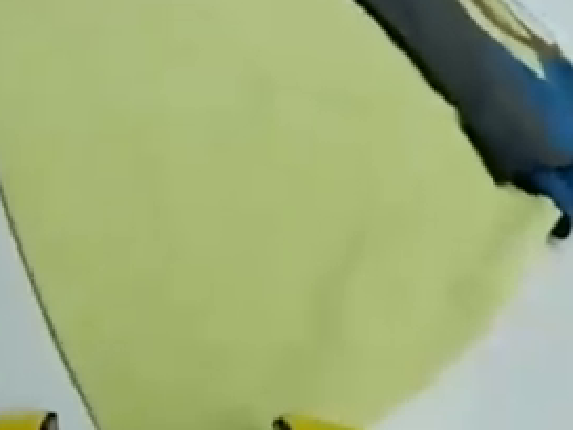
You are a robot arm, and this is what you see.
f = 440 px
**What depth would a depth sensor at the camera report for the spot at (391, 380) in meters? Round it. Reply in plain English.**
I'd estimate 0.15 metres.

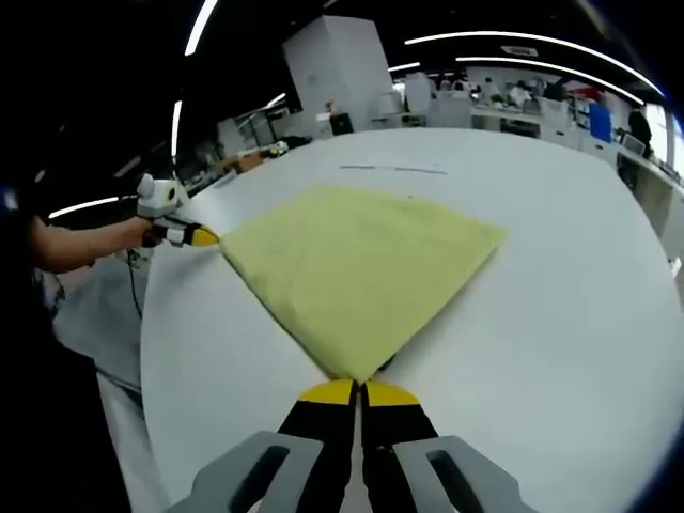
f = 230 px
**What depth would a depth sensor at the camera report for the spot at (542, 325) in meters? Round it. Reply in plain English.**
I'd estimate 0.12 metres.

